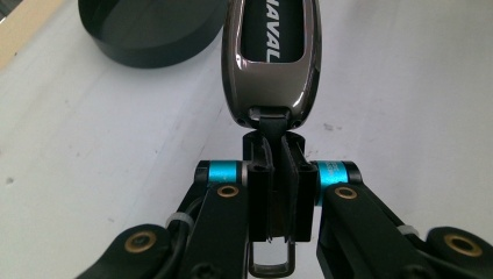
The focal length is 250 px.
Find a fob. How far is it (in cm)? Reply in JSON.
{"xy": [271, 59], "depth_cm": 9.4}
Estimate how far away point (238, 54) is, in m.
0.092
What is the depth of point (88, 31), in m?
0.244
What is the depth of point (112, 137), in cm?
23.0
